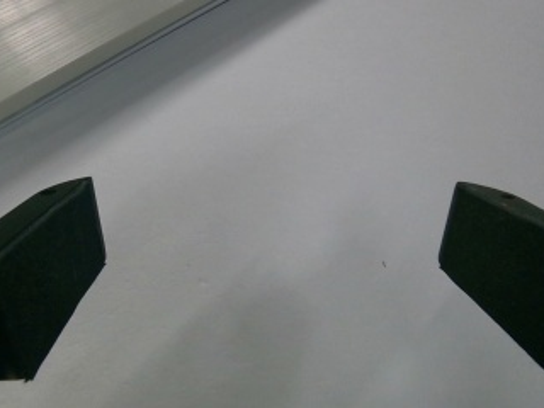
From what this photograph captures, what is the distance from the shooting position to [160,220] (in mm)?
160

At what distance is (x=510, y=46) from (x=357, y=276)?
0.573ft

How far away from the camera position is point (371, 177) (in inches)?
6.75

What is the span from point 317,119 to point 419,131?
0.05 meters

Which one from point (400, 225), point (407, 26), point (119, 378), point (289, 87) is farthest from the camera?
point (407, 26)

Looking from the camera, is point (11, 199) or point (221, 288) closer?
point (221, 288)

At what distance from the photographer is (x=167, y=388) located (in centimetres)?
12.4

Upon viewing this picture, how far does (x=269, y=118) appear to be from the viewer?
19.3 centimetres

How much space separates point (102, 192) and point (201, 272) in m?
0.07

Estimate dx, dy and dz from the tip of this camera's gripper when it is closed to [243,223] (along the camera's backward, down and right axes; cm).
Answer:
(-4.7, 0.6, -1.4)

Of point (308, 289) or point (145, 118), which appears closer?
point (308, 289)

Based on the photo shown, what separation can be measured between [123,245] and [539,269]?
140 mm

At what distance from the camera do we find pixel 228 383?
12.5 cm

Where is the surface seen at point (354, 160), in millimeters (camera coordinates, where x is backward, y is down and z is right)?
(-177, -20, 38)

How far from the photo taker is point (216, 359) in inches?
5.09

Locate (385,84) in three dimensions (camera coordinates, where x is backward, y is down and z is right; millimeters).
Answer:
(-205, -65, 61)

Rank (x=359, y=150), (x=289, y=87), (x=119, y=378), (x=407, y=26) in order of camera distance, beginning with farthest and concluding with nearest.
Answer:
(x=407, y=26) > (x=289, y=87) > (x=359, y=150) > (x=119, y=378)

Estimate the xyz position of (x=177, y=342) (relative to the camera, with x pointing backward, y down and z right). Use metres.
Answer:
(-0.132, 0.051, -0.035)

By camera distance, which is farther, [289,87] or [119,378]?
[289,87]

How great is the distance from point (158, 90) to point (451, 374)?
0.19m

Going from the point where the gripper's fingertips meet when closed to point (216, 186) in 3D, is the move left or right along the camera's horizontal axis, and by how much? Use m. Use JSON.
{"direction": "left", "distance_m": 0.028}

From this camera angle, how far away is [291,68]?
0.700ft

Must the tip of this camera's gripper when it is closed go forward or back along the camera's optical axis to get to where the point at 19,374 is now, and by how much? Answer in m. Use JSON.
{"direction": "back", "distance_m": 0.050}

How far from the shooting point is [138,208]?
0.16 meters

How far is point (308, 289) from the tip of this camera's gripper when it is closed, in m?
0.04

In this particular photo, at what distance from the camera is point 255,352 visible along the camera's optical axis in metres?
0.13

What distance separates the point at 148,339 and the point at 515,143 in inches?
7.30
